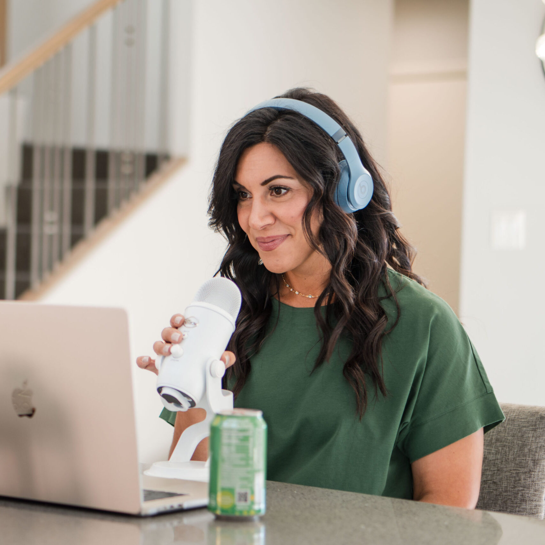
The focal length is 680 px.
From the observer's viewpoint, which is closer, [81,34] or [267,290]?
[267,290]

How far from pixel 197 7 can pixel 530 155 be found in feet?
6.31

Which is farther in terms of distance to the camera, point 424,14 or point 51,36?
point 424,14

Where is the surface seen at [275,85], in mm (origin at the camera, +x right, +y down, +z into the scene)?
(17, -1080, 3916)

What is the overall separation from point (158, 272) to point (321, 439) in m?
2.27

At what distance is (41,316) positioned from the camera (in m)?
0.84

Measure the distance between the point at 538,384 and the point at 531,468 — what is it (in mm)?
1245

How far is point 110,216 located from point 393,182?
1490 millimetres

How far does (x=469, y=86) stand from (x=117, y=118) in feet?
7.89

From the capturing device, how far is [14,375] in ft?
2.85

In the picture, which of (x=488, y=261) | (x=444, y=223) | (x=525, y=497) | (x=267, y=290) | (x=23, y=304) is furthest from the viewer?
(x=444, y=223)

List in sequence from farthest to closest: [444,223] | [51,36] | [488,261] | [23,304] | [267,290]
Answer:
[444,223] > [51,36] > [488,261] > [267,290] > [23,304]

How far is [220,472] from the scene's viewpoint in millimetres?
773

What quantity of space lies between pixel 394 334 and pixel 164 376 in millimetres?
553

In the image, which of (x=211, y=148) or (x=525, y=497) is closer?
(x=525, y=497)

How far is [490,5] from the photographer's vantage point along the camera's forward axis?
2.53 m

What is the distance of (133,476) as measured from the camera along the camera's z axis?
81 centimetres

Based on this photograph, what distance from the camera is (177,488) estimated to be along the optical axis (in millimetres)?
931

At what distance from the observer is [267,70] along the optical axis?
3.87 meters

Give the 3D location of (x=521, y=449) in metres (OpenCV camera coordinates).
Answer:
(0.49, 0.35, 1.33)

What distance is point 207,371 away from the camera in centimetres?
96

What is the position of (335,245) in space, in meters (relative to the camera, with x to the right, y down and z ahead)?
(0.13, -0.06, 1.43)

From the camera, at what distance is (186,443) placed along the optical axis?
1.02m
